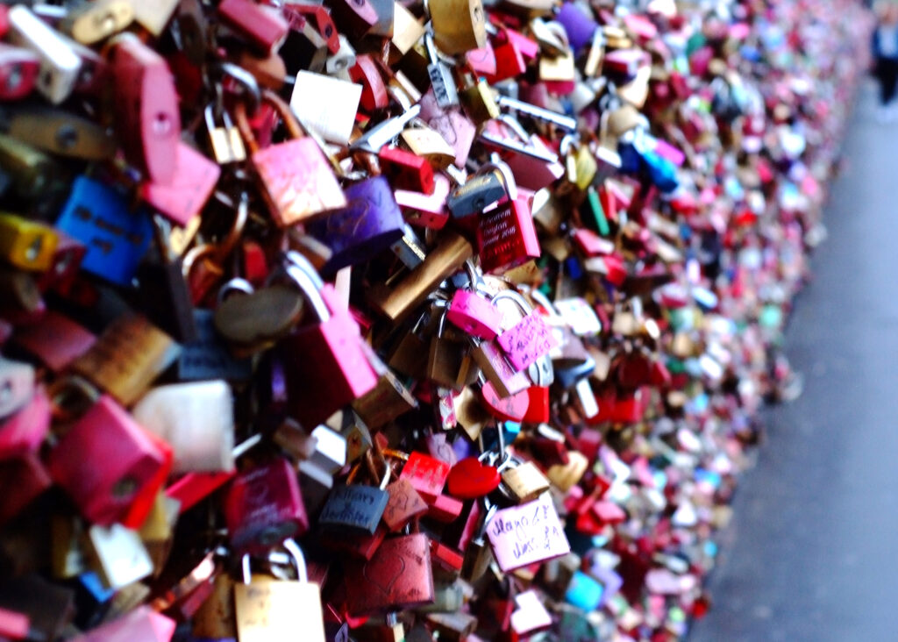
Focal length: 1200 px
| the red padlock located at x=109, y=460 width across (mm) | 42 |
| distance between the blue padlock located at x=106, y=230 and the purple padlock located at x=360, y=224 (mm) | 108 |
| the red padlock located at x=109, y=460 camera range (mm) | 412 |
